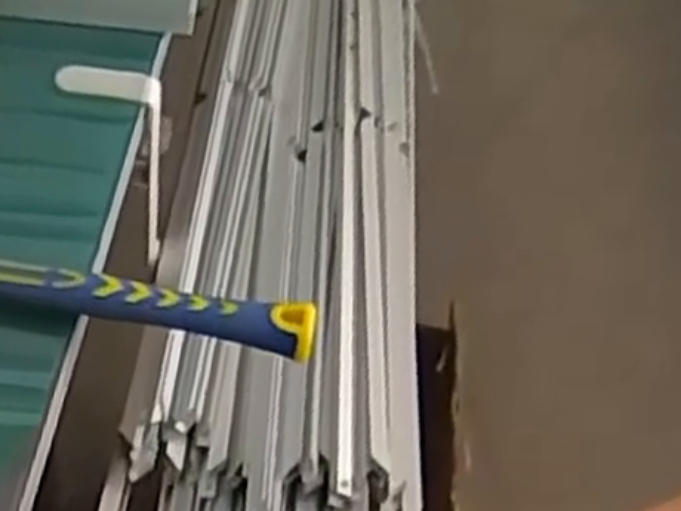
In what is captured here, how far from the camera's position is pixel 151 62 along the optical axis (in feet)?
2.32

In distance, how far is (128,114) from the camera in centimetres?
72.5

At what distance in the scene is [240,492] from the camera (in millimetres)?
676

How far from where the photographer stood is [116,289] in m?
0.51

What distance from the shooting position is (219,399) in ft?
2.22

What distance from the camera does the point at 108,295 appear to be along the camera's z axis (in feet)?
1.68

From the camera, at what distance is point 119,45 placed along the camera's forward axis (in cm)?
70.2

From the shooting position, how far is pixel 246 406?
0.68m

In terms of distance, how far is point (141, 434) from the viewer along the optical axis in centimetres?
65.6
